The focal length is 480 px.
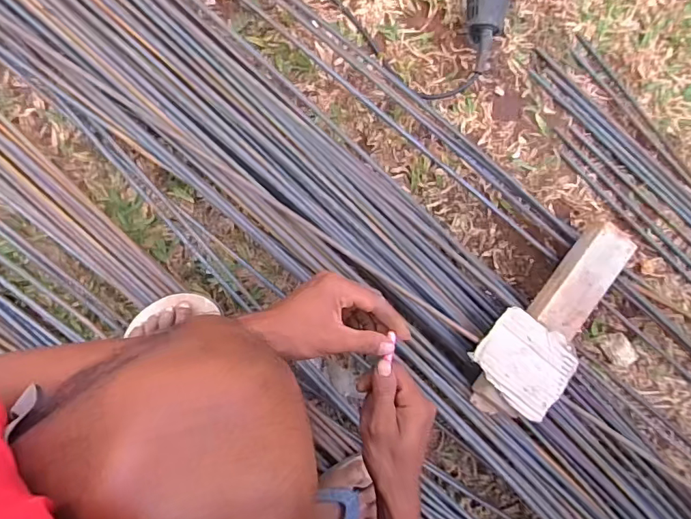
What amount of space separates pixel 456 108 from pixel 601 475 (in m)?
0.561

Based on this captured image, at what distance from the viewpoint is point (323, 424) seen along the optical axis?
0.670 meters

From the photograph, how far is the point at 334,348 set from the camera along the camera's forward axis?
16.93 inches

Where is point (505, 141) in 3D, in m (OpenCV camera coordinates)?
(0.232, -0.170, 0.692)

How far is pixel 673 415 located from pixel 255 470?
2.679 feet

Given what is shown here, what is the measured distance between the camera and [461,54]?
2.283 ft

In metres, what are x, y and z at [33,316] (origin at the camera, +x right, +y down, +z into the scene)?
(-0.411, 0.075, 0.631)

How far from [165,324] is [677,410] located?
78.1cm

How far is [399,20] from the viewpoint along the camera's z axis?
2.207ft

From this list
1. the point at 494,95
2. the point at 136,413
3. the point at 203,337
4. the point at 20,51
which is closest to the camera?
the point at 136,413

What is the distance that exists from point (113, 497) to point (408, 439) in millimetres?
311

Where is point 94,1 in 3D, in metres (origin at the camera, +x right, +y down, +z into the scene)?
(-0.291, -0.300, 0.555)

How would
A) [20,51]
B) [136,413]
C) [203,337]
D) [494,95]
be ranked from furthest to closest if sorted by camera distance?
[494,95]
[20,51]
[203,337]
[136,413]

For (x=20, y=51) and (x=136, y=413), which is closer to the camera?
(x=136, y=413)

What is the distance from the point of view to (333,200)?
0.605 m

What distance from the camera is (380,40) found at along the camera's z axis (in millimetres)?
662

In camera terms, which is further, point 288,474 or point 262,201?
point 262,201

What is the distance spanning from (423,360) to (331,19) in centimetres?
47.4

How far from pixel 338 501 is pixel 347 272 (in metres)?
0.294

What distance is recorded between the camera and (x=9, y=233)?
24.29 inches

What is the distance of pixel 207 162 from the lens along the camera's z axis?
586 mm

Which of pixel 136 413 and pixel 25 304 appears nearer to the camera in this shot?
pixel 136 413

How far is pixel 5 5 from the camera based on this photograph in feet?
1.834
